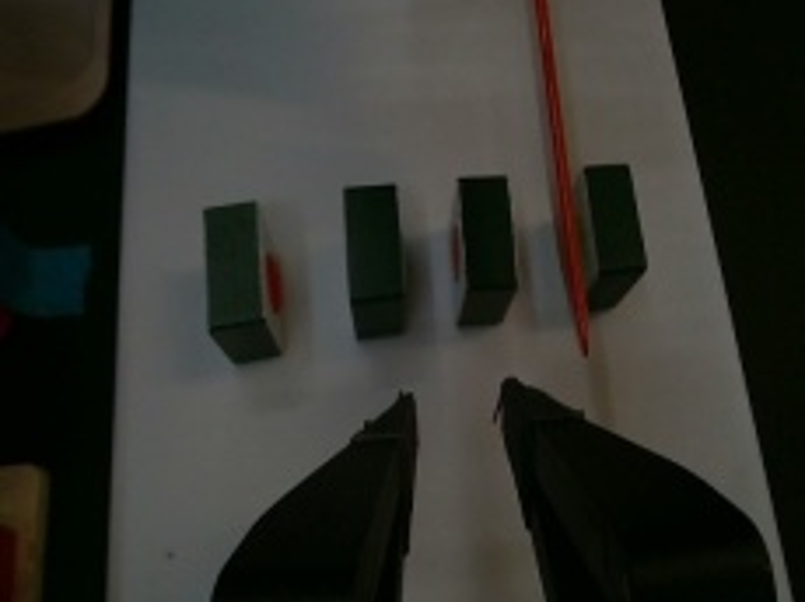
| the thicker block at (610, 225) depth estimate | 20.1 cm. |
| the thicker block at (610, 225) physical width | 2.0 cm. |
